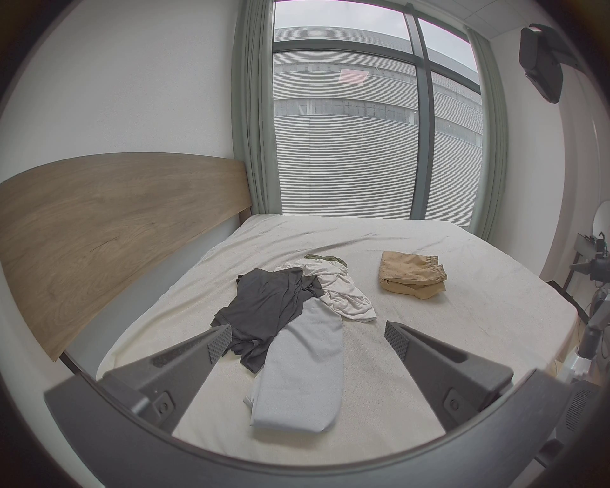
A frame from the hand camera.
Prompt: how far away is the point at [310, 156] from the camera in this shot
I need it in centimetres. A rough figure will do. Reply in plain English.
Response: Along the camera's viewing axis, the point at [310, 156] is 132 cm out.

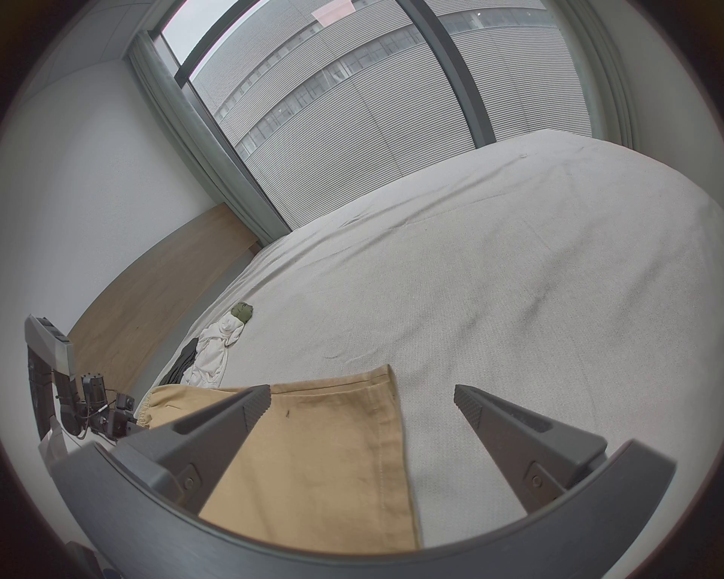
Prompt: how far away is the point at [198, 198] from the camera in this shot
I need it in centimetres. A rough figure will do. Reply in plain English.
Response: Along the camera's viewing axis, the point at [198, 198] is 106 cm out.

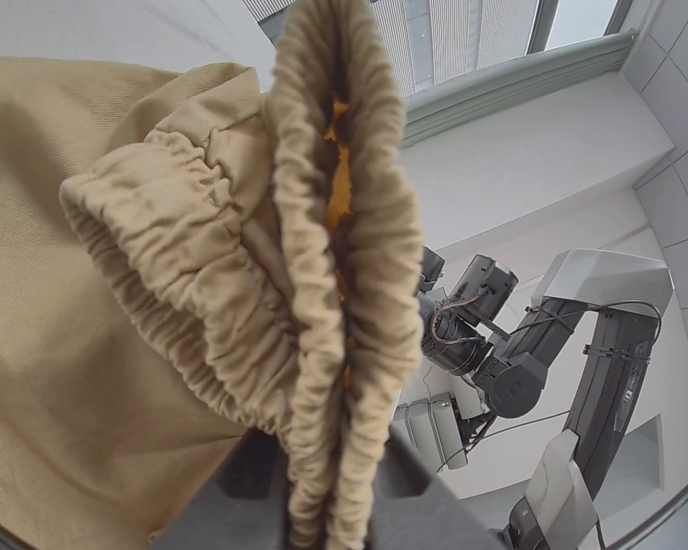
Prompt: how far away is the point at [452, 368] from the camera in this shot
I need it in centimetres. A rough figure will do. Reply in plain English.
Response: Along the camera's viewing axis, the point at [452, 368] is 29 cm out.

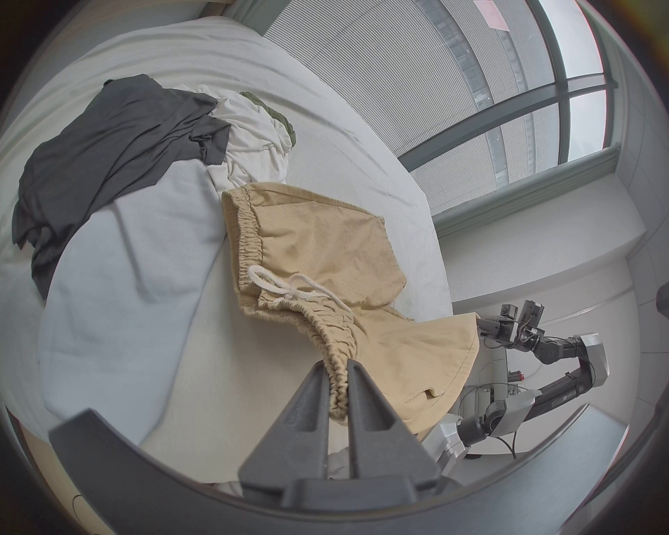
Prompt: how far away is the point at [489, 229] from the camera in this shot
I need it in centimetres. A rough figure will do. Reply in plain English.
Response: Along the camera's viewing axis, the point at [489, 229] is 154 cm out.

